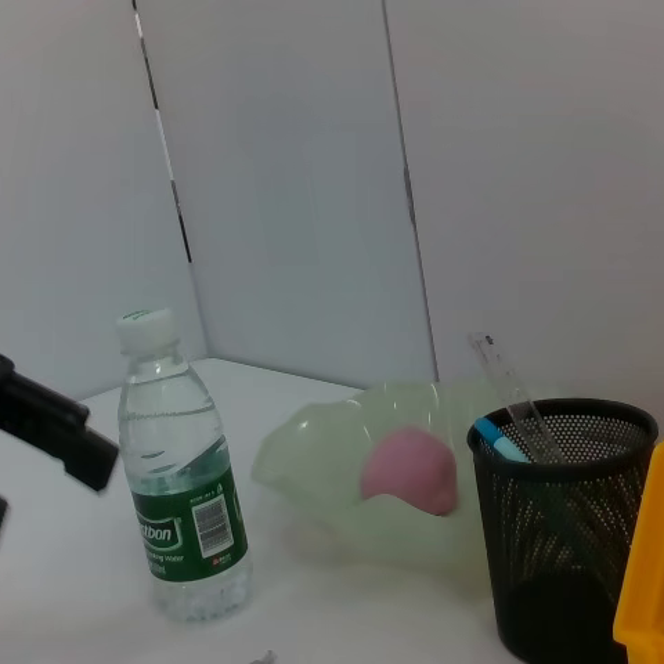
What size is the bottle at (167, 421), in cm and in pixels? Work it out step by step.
True span ≈ 17.8 cm
Endpoints: (141, 312), (214, 617)
Span in pixels = √((214 − 141)² + (617 − 312)²) = 314 px
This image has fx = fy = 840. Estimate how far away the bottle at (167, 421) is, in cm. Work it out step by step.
Depth = focal length × true span ÷ span in pixels = 840 × 17.8 ÷ 314 = 47.6 cm
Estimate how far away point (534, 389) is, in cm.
66.4
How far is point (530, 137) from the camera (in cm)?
59.8
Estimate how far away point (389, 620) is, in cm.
44.7
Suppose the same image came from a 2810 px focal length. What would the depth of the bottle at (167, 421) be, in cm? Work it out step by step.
Depth = focal length × true span ÷ span in pixels = 2810 × 17.8 ÷ 314 = 159.3 cm
